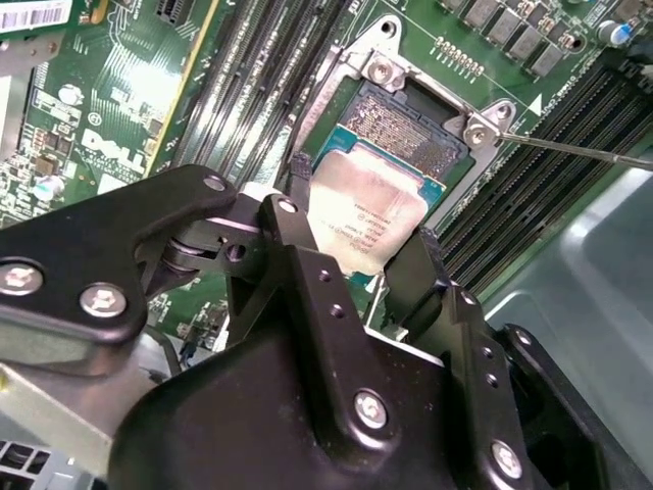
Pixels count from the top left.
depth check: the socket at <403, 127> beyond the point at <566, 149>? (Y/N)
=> Y.
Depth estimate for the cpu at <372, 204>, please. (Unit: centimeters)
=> 14.3
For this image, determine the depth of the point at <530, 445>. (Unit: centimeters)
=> 9.4
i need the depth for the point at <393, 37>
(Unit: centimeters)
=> 14.3
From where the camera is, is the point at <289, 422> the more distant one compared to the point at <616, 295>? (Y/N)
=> N.
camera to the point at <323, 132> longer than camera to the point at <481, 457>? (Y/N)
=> Y.
